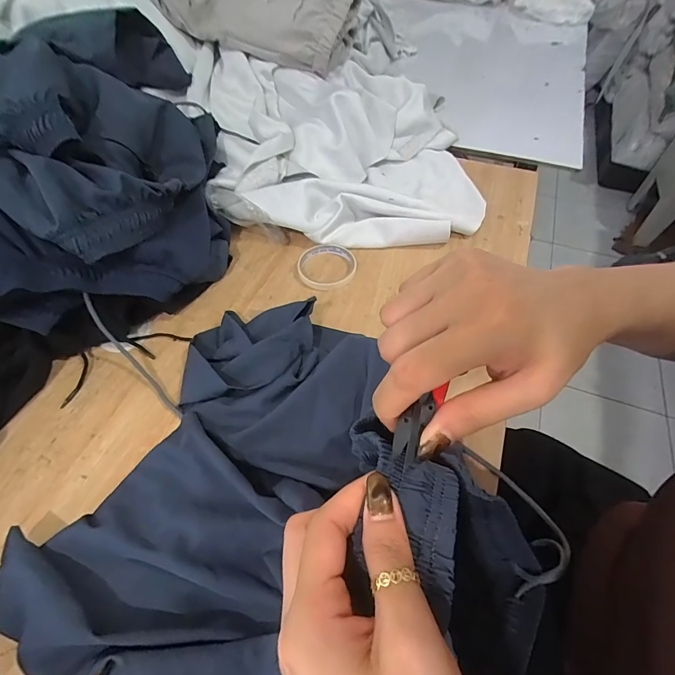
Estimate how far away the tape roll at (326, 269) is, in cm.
58.2
